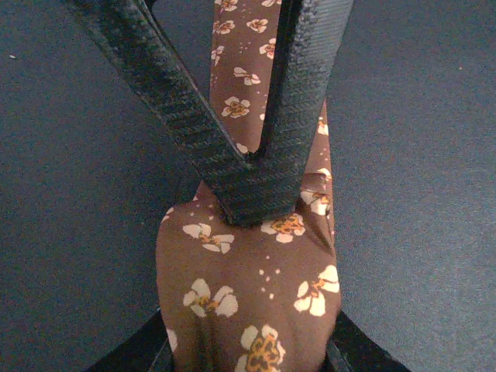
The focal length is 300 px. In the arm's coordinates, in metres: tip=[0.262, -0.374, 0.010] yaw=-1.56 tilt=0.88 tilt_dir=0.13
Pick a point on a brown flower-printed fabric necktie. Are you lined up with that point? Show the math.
Brown flower-printed fabric necktie: at (255, 309)
Spot straight below the gripper: (252, 293)
Gap right in the picture ≈ 0.007 m
Gap up in the picture ≈ -0.006 m
Picture right, in the arm's axes = (cos(yaw), sin(yaw)) = (cos(-1.56), sin(-1.56)) = (0.011, -1.000)
Picture up, in the arm's axes = (-sin(yaw), cos(yaw)) = (1.000, 0.011)
Move = gap right · picture right + gap up · picture up = 0.007 · (0.011, -1.000) + (-0.006) · (1.000, 0.011) = (-0.006, -0.007) m
Target = tip + move = (0.262, -0.374) + (-0.006, -0.007) = (0.256, -0.381) m
Length of the move = √((-0.006)² + (-0.007)²) = 0.009 m
Lined up (within 0.02 m)? 0.009 < 0.02, so yes
